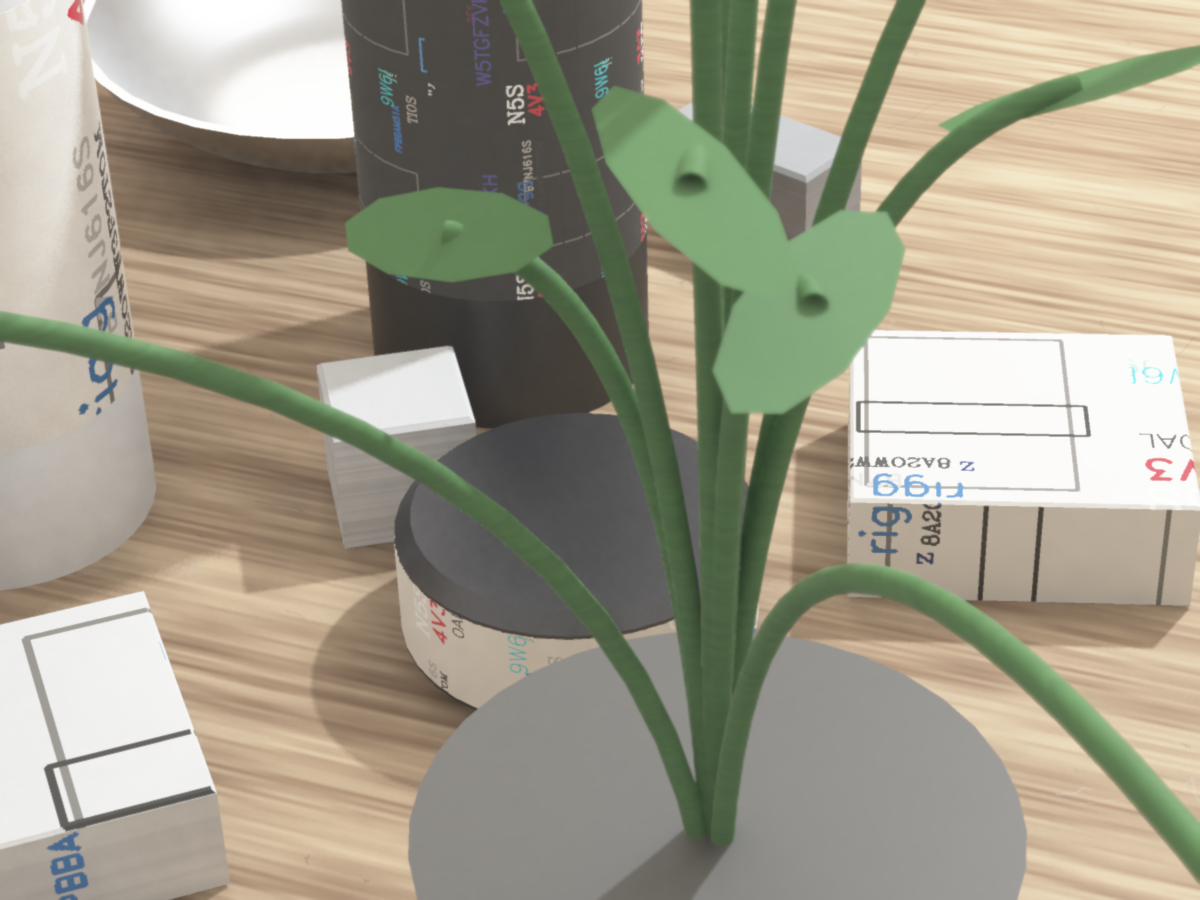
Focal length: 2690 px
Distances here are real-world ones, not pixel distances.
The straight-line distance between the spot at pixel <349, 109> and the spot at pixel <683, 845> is 17.7 inches.
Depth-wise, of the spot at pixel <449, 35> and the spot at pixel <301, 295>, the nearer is the spot at pixel <449, 35>.
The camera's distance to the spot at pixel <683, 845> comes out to 17.6 inches.
